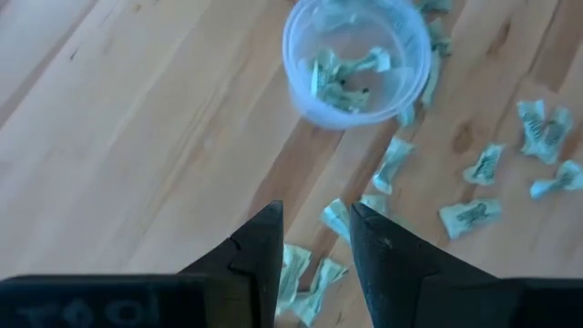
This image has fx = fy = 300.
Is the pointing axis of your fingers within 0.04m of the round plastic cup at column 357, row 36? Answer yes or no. no
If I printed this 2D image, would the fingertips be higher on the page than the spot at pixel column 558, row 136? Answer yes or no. No.
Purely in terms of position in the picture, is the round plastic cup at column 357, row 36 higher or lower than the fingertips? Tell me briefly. In the picture, the round plastic cup at column 357, row 36 appears higher than the fingertips.
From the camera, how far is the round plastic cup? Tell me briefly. The round plastic cup is at a depth of 0.299m.
